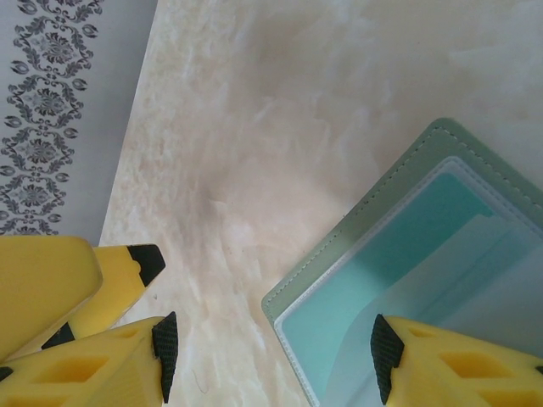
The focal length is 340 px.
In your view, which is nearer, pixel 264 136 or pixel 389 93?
pixel 389 93

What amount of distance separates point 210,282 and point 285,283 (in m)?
0.069

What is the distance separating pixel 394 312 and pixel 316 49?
0.384ft

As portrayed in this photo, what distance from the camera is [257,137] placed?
0.594 feet

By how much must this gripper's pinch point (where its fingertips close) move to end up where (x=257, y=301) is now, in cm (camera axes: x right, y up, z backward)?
(-0.8, -1.3, -7.6)

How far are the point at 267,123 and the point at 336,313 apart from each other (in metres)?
0.102

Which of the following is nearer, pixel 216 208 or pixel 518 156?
pixel 518 156

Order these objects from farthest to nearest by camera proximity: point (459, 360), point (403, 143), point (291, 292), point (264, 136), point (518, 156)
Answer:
point (264, 136) → point (291, 292) → point (403, 143) → point (518, 156) → point (459, 360)

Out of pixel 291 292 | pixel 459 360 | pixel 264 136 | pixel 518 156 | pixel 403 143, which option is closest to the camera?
pixel 459 360

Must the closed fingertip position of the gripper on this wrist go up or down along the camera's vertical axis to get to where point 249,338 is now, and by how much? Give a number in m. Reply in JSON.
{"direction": "down", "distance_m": 0.033}

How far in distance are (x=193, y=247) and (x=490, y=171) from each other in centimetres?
18.0

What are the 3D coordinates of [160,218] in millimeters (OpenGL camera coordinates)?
(-91, -9, -272)

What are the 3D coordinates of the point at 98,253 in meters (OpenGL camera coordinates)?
(-0.091, -0.024, -0.175)

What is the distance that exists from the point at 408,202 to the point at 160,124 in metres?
0.241

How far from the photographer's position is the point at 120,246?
0.584 feet

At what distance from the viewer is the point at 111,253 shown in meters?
0.176

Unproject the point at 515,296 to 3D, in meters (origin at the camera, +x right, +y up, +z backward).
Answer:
(0.065, -0.024, -0.088)

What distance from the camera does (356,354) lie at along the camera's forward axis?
0.116m

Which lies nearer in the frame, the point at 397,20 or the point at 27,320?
the point at 27,320

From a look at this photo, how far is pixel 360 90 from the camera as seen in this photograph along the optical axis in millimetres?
132

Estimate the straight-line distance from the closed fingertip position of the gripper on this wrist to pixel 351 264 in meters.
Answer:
0.040

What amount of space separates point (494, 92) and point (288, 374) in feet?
0.439

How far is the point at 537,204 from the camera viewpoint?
0.086 metres

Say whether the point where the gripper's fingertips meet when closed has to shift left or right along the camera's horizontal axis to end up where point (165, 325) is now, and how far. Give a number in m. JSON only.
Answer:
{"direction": "left", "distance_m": 0.028}

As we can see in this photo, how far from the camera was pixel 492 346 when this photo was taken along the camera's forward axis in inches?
2.78

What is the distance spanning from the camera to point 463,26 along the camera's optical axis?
0.104 m

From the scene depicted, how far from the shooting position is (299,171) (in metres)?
0.154
